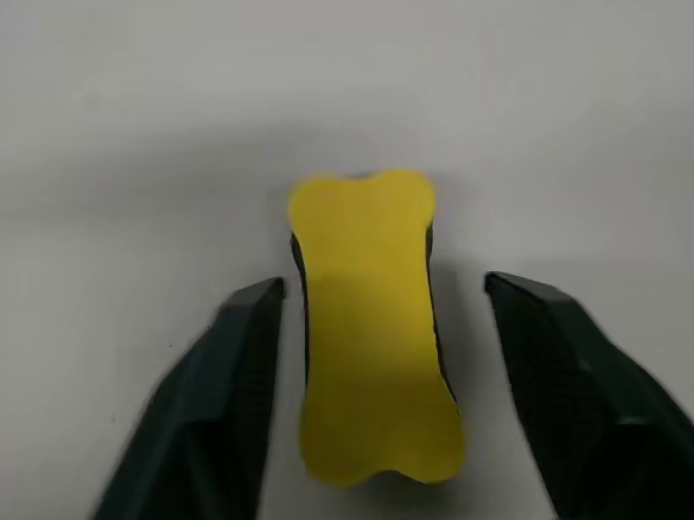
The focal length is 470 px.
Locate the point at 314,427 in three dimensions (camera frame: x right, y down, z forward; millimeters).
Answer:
(-6, 33, 91)

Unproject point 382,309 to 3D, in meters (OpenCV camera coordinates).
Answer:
(0.007, 0.010, 0.099)

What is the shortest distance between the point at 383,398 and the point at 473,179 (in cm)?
6.8

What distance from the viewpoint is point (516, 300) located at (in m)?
0.090

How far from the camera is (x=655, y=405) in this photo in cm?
6.6

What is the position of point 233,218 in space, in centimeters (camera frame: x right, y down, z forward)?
(-3.2, -1.2, 13.0)

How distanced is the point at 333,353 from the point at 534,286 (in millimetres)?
41

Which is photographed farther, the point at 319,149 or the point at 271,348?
the point at 319,149

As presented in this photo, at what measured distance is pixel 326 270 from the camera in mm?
102

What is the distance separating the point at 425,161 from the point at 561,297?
0.064 m

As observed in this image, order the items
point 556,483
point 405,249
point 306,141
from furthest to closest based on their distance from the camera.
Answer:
point 306,141 > point 405,249 > point 556,483

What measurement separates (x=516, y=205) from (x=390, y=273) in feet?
0.152

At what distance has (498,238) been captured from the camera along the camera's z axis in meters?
0.123

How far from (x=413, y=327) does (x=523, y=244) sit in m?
0.044

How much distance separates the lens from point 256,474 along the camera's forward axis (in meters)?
0.074

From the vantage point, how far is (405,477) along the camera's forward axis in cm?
10.6

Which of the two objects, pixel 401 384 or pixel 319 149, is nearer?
pixel 401 384

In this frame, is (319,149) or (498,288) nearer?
(498,288)

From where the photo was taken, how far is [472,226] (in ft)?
0.408

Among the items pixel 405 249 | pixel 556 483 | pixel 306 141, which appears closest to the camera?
pixel 556 483

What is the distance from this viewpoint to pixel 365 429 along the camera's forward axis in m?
0.091

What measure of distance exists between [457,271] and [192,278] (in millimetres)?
70

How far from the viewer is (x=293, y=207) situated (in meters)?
0.108
